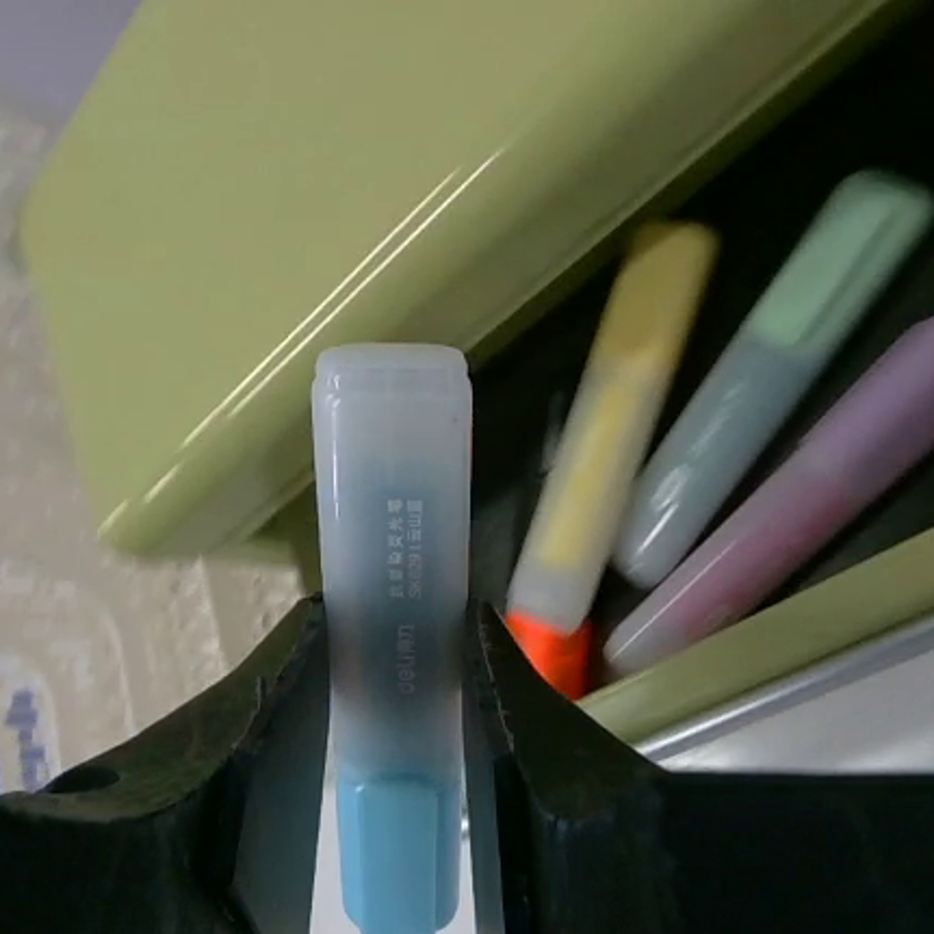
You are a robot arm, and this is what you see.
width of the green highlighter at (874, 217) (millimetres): 22
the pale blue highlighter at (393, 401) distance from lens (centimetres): 12.0
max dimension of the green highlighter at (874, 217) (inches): 4.6
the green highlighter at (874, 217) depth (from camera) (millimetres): 201
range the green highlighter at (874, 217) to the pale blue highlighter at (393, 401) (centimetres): 14.8
